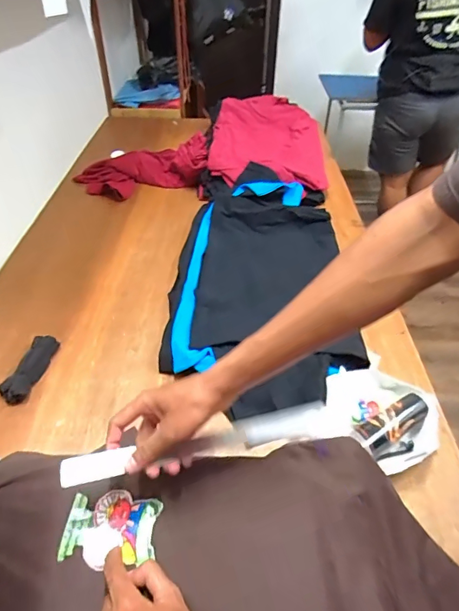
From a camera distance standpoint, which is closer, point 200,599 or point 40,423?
point 200,599

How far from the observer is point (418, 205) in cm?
37.6

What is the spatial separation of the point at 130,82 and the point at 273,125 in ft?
2.766

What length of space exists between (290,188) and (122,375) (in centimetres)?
66.2

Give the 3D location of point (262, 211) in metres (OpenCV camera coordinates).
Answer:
(0.086, -0.248, 1.060)

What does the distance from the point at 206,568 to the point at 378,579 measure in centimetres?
19.7

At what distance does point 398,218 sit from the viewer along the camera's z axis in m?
0.384

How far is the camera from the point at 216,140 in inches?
50.57

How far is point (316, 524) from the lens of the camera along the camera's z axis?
517 mm

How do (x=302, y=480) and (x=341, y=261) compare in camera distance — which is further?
(x=302, y=480)

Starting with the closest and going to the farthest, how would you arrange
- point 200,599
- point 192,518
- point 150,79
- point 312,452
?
point 200,599
point 192,518
point 312,452
point 150,79

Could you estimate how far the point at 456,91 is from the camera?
161.9cm

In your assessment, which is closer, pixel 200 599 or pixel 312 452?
pixel 200 599

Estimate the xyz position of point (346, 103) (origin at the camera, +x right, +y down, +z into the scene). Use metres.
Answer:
(0.577, -1.002, 1.944)

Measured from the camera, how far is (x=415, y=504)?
64.2 cm

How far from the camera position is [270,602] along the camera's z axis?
0.469 m

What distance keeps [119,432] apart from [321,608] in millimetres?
271

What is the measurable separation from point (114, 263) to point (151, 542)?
625 mm

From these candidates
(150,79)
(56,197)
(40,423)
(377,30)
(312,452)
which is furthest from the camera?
(150,79)

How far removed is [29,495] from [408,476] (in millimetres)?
529

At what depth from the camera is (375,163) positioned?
2.005 m

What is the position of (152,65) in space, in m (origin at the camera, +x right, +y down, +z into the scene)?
(-0.385, -1.203, 1.938)

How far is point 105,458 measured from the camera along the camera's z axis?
48.3cm
